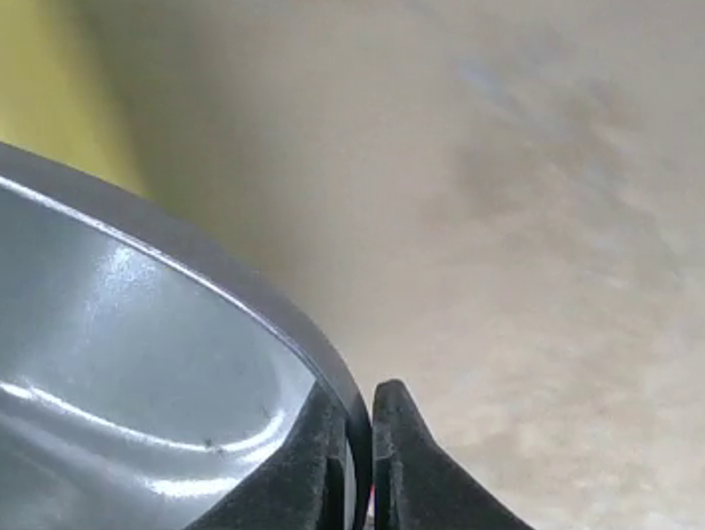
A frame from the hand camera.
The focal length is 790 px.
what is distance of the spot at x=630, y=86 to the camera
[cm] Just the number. 36.1
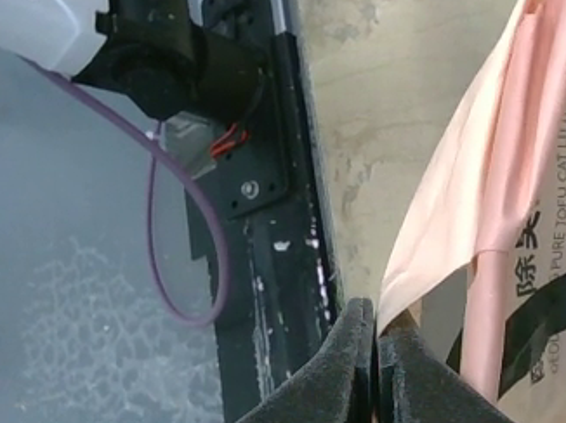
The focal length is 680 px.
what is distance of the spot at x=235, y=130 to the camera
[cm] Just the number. 53.5
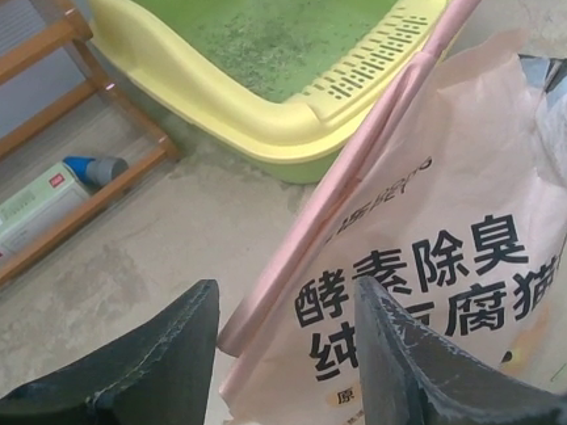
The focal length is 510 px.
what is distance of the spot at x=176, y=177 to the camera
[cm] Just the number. 53.5
